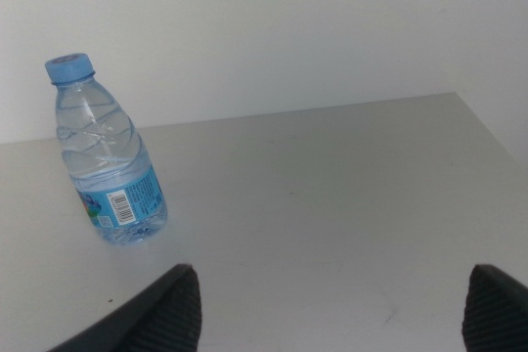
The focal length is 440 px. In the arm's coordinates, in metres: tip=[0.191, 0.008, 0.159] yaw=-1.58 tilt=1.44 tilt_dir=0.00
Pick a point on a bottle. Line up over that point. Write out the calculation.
Bottle: pixel (106, 153)
Spot straight below the gripper: below the image
Gap right in the image ≈ -0.178 m
Gap up in the image ≈ 0.234 m
Image right, in the arm's axes = (cos(yaw), sin(yaw)) = (cos(-1.58), sin(-1.58)) = (-0.009, -1.000)
Image up, in the arm's axes = (-sin(yaw), cos(yaw)) = (1.000, -0.009)
Move = gap right × image right + gap up × image up = -0.178 × (-0.009, -1.000) + 0.234 × (1.000, -0.009) = (0.236, 0.176) m
Goal = tip + move = (0.191, 0.008) + (0.236, 0.176) = (0.427, 0.184) m
Distance to move = √(0.236² + 0.176²) = 0.294 m
Already lined up (within 0.02 m)? 0.294 ≥ 0.02, so no
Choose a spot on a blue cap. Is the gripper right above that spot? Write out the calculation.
Blue cap: pixel (70, 67)
Spot straight below the gripper: below the image
Gap right in the image ≈ -0.185 m
Gap up in the image ≈ 0.240 m
Image right, in the arm's axes = (cos(yaw), sin(yaw)) = (cos(-1.58), sin(-1.58)) = (-0.009, -1.000)
Image up, in the arm's axes = (-sin(yaw), cos(yaw)) = (1.000, -0.009)
Move = gap right × image right + gap up × image up = -0.185 × (-0.009, -1.000) + 0.240 × (1.000, -0.009) = (0.242, 0.183) m
Goal = tip + move = (0.191, 0.008) + (0.242, 0.183) = (0.433, 0.191) m
Distance to move = √(0.242² + 0.183²) = 0.303 m
Lined up (within 0.02 m)? 0.303 ≥ 0.02, so no
